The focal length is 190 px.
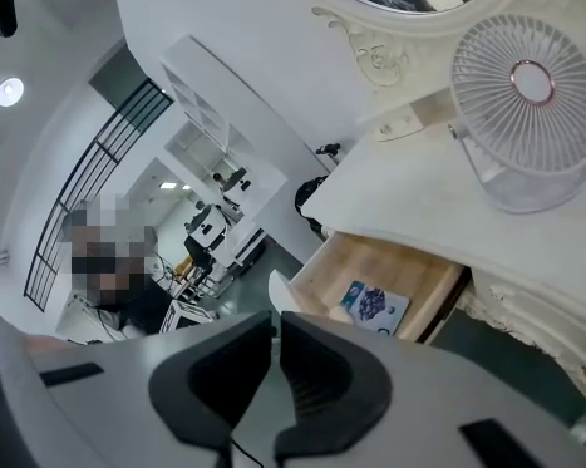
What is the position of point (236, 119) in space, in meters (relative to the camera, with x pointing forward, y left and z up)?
(0.994, 0.332, 0.685)

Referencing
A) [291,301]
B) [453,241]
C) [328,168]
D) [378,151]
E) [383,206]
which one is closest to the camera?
[453,241]

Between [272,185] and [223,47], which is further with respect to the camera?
[272,185]

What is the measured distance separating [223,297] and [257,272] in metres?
0.788

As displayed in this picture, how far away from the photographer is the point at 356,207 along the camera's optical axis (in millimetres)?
400

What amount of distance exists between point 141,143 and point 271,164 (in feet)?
10.933

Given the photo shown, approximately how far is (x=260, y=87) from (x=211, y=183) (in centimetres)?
283.7

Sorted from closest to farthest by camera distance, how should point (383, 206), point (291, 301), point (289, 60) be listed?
point (383, 206) < point (291, 301) < point (289, 60)

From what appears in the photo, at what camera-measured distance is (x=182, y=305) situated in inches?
10.05

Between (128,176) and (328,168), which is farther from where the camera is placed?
(128,176)

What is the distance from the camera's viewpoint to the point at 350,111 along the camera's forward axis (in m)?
0.627

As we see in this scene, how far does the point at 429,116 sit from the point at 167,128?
12.864ft

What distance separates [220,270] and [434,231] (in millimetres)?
3385

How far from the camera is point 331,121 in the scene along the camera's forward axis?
0.763 meters

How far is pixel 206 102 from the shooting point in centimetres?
92.0

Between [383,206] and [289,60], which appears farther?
[289,60]

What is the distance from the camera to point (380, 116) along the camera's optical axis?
407mm

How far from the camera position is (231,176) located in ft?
8.796

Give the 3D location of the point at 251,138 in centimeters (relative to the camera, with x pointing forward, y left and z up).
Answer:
(105.0, 24.6, 57.8)

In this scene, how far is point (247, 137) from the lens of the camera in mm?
1042

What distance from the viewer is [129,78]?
229.1 centimetres

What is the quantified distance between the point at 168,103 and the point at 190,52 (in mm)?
2909

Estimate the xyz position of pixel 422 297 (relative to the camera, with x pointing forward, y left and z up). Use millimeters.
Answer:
(301, -231, -116)
